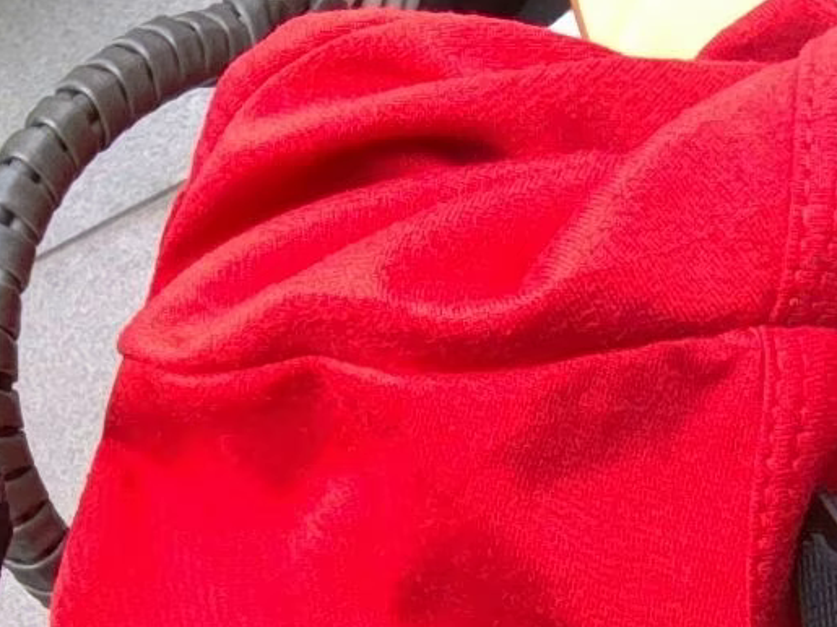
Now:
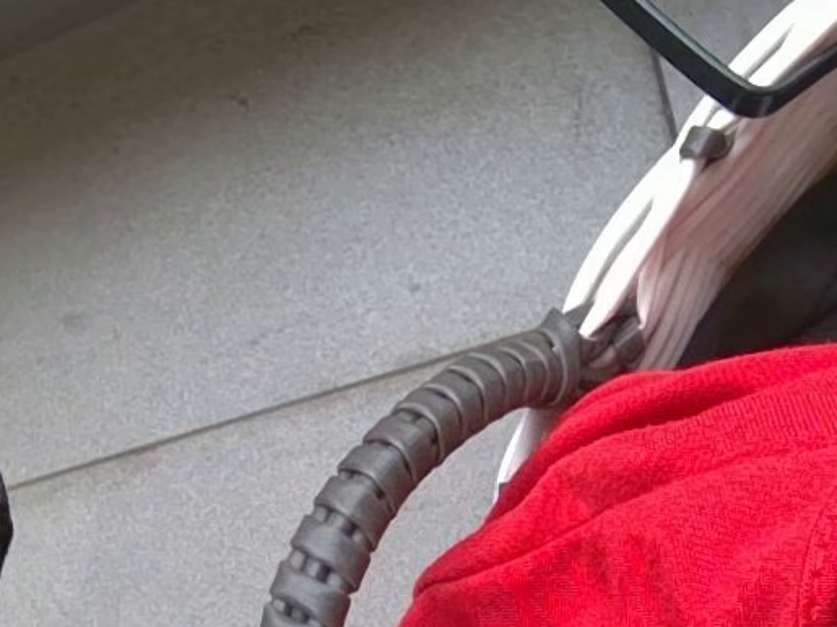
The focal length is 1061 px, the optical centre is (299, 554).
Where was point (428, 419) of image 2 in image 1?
[84, 95]
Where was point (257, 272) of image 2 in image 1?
[67, 74]
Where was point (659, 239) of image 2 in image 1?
out of view
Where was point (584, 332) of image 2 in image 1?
out of view
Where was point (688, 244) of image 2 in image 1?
out of view
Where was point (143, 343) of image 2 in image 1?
out of view
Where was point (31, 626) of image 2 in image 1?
out of view
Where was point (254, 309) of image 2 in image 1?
hidden
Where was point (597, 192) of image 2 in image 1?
out of view
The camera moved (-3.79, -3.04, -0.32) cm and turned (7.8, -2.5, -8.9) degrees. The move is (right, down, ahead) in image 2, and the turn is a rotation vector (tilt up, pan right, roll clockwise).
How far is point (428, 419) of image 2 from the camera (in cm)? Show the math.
In image 1: (84, 95)
Lens distortion: small
Without the rotation = (84, 95) rotated by (-7.8, 2.5, 8.9) degrees = (199, 237)
Parallax in x = 199 - 428 = -229 px
Pixels from centre = 199 - 299 = -100 px
Depth = (focal length * move right - pixels from centre * move ahead) / parallax = (1061 * (-3.79) - (-100) * (-0.32)) / (-229) = (-4021.19 - 32) / (-229) = -4053.19 / (-229) = 17.7 cm
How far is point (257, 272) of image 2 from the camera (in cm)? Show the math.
In image 1: (67, 74)
Lens distortion: small
Without the rotation = (67, 74) rotated by (-7.8, 2.5, 8.9) degrees = (187, 217)
Parallax in x = 187 - 257 = -70 px
Pixels from centre = 187 - 299 = -112 px
Depth = (focal length * move right - pixels from centre * move ahead) / parallax = (1061 * (-3.79) - (-112) * (-0.32)) / (-70) = (-4021.19 - 35.84) / (-70) = -4057.03 / (-70) = 58.0 cm
